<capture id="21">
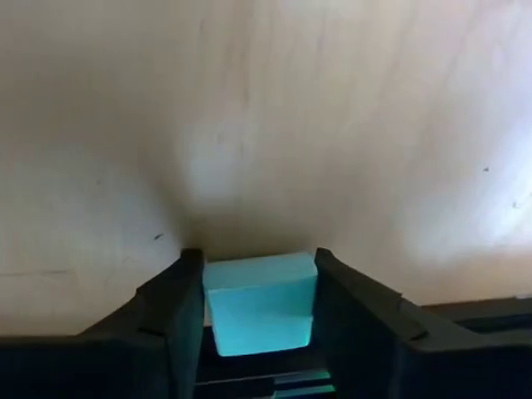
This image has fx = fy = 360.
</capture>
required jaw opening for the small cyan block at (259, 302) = 28 mm.
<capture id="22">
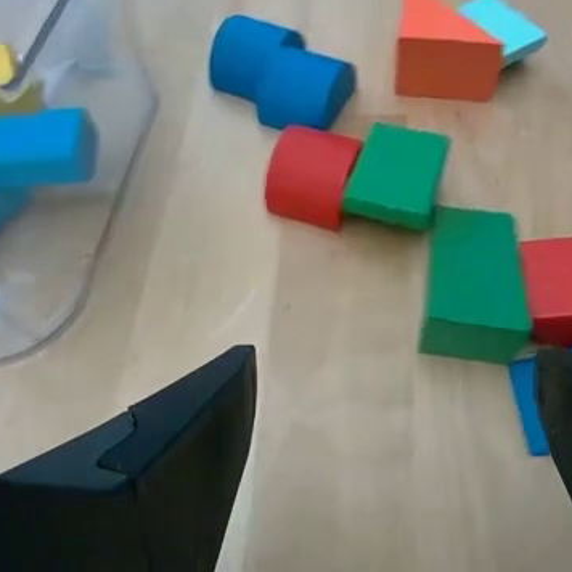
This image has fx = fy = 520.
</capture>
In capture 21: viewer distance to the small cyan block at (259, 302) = 94 mm.
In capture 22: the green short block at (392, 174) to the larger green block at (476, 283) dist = 49 mm.
